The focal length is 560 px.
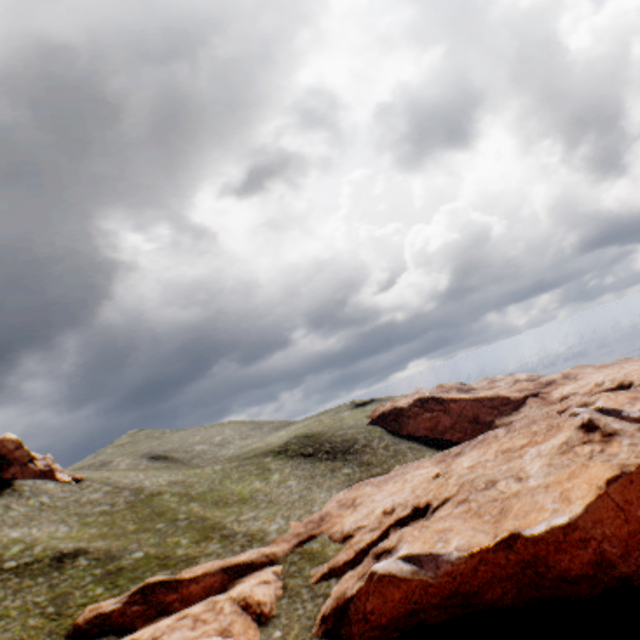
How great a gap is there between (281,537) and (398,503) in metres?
13.4

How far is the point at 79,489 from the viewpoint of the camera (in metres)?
86.6

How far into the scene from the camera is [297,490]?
77.9m

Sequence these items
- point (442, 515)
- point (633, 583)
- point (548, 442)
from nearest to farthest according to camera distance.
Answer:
point (633, 583), point (442, 515), point (548, 442)

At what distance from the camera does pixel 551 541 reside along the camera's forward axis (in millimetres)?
42507

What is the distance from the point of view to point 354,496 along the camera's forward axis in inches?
2811

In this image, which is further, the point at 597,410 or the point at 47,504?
the point at 47,504

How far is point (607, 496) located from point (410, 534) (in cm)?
1655

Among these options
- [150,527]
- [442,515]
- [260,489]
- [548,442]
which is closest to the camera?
[442,515]

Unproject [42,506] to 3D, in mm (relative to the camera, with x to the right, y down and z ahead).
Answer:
(-33828, 22881, 81831)

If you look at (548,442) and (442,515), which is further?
(548,442)

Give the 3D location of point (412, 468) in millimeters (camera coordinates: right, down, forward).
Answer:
(12737, 19095, 75031)

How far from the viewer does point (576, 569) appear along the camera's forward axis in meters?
42.9

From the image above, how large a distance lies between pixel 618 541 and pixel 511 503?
32.3 feet

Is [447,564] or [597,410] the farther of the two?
[597,410]

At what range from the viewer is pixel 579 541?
138 ft

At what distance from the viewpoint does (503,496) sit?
52644 mm

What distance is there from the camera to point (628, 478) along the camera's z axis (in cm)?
4355

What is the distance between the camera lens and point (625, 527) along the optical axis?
42.8m

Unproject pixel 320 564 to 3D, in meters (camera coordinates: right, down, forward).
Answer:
(0.74, 23.18, 58.27)

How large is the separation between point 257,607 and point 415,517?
16.0 m

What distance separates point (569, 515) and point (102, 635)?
133 feet

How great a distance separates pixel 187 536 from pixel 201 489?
47.1 feet
